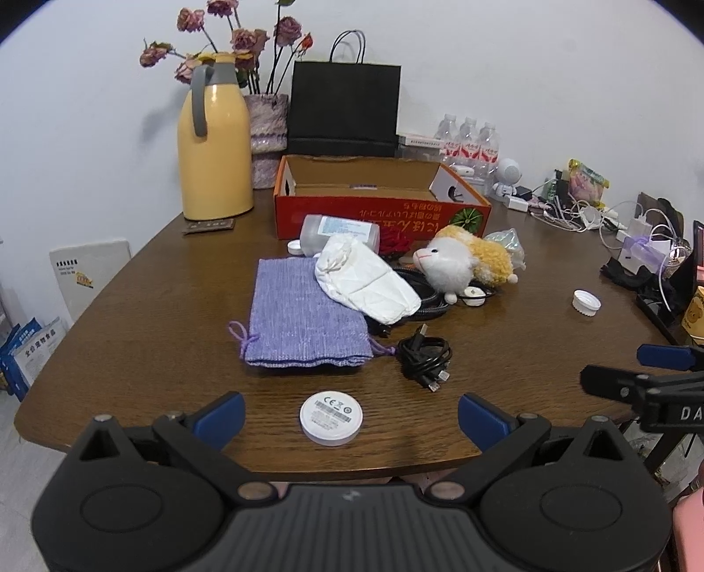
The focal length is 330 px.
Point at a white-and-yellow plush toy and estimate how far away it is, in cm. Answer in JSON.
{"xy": [466, 261], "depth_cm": 30.5}
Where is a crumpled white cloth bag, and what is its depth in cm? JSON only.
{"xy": [364, 281], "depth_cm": 29.5}
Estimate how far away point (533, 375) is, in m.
0.26
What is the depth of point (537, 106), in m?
0.72
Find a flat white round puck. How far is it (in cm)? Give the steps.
Position in the image: (332, 417)
Edges: (299, 418), (362, 418)
Span in pixels = 362 - 299 = 63 px
True span ≈ 4.1 cm
Distance = focal length × true span / span in pixels = 330 × 4.1 / 63 = 21.5 cm
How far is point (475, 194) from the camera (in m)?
0.50
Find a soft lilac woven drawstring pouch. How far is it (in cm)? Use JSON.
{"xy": [299, 325], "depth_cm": 24.3}
